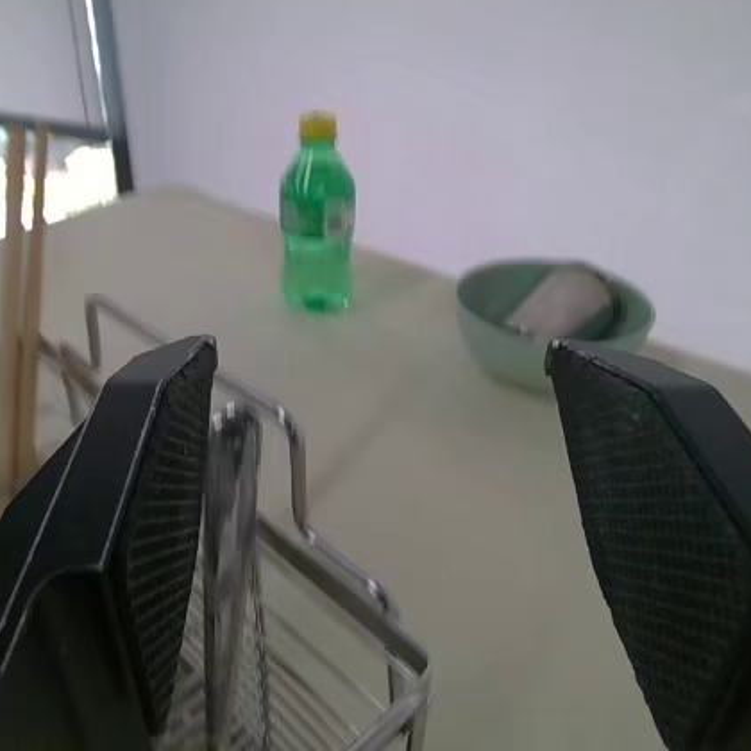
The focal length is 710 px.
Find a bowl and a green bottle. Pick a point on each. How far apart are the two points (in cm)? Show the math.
Bowl: pixel (489, 294), depth ~ 57.8 cm
Green bottle: pixel (317, 188), depth ~ 56.9 cm
Gap across the image ~ 16.4 cm
Depth gap = 57.8 - 56.9 = 0.9 cm
Straight-line distance = sqrt(gap across the image**2 + depth gap**2) = sqrt(16.4**2 + 0.9**2) = 16.4 cm
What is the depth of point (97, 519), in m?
0.061
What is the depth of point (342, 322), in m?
0.628
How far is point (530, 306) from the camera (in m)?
0.543
